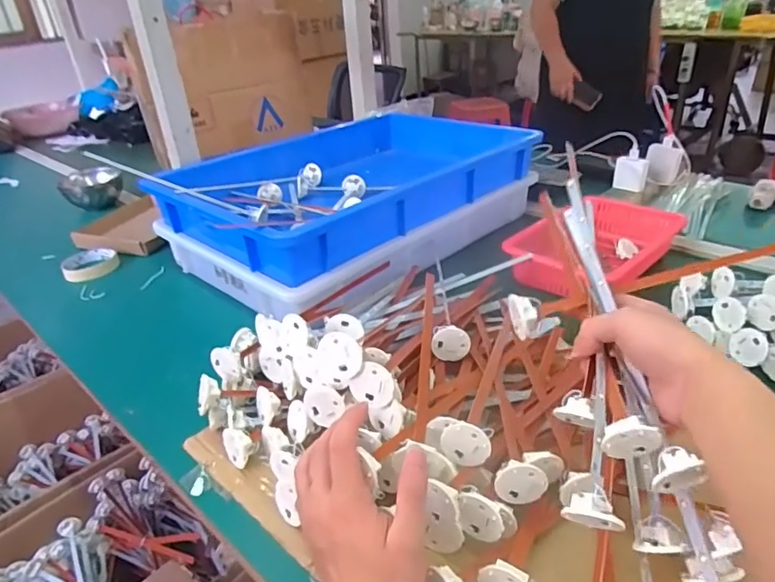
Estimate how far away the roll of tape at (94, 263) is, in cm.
91.1
